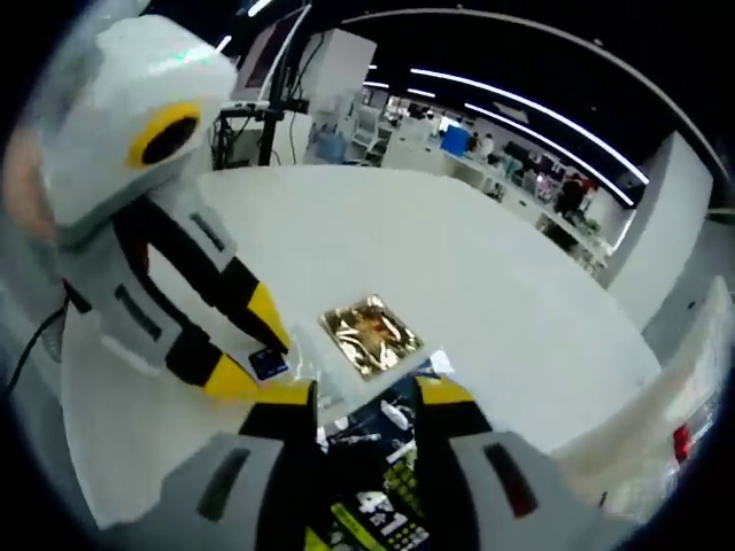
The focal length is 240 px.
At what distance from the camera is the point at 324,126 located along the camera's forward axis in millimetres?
3542

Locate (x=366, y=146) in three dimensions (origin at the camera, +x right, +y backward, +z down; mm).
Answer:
(22, -3025, -1779)

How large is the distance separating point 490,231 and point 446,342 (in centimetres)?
39.9

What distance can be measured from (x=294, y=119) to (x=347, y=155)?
1.879m

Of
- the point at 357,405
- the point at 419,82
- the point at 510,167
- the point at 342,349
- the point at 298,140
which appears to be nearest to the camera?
the point at 357,405

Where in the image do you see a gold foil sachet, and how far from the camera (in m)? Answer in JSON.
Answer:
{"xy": [370, 335], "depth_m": 0.184}

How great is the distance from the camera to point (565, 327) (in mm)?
277

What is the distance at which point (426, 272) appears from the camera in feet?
0.913

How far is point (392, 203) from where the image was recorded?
42.8cm

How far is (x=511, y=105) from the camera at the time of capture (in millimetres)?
3490

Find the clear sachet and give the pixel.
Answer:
(306, 358)

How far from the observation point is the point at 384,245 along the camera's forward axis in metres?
0.301

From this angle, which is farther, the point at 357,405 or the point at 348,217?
the point at 348,217

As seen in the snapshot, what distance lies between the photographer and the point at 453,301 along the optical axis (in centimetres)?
24.8

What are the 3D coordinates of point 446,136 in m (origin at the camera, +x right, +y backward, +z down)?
(0.921, -2.313, -1.575)

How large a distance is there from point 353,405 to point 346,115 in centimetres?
403.6

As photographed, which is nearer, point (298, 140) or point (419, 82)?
point (298, 140)

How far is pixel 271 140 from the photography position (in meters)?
0.569

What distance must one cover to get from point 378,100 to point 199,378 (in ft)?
20.081
